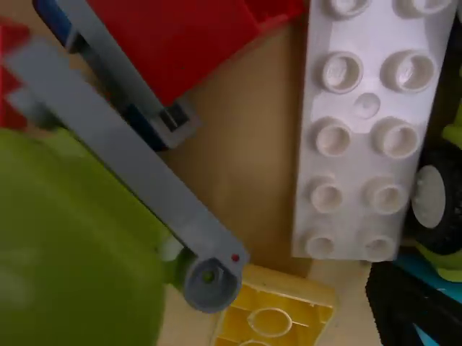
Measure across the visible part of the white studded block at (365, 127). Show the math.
Actual size ≈ 3.3 cm
Edges: (301, 123), (426, 132)
Size in pixels = √((426 - 301)² + (132 - 123)²) = 125 px
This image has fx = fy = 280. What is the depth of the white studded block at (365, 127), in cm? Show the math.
Distance = focal length · actual size / size in pixels = 280 · 3.3 / 125 = 7.4 cm
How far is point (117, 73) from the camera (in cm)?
6.5
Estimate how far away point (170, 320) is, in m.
0.12
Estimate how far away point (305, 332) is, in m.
0.10
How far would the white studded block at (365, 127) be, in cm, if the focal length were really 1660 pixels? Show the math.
Distance = focal length · actual size / size in pixels = 1660 · 3.3 / 125 = 43.8 cm
